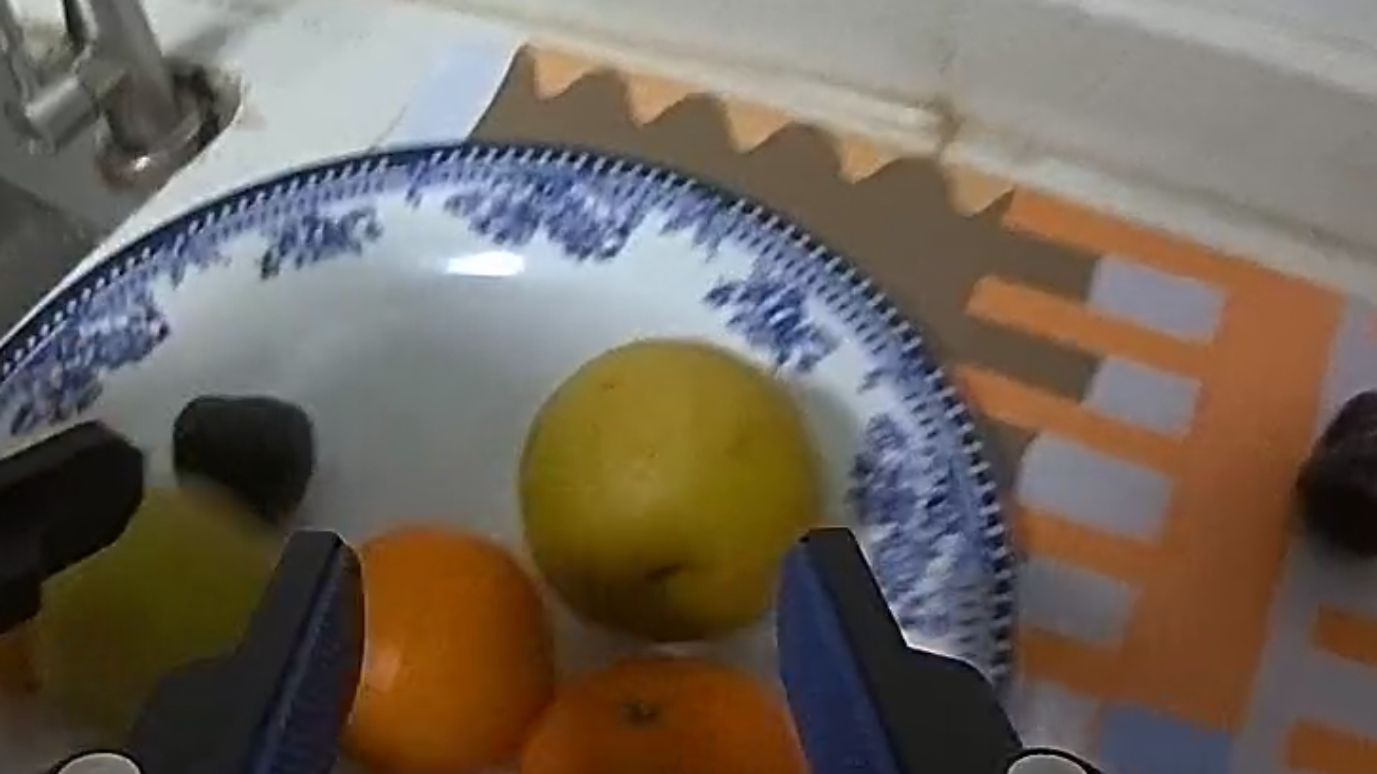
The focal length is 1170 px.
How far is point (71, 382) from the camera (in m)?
0.240
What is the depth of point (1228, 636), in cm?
17.2
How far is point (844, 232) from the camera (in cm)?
24.8
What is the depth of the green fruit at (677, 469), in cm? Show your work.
True size: about 4.5 cm
Edges: (588, 616), (744, 360)
Size in the image = sqrt((744 - 588)^2 + (616 - 360)^2) = 300 px
Distance from the camera = focal length * true size / size in the image = 1170 * 4.5 / 300 = 17.6 cm
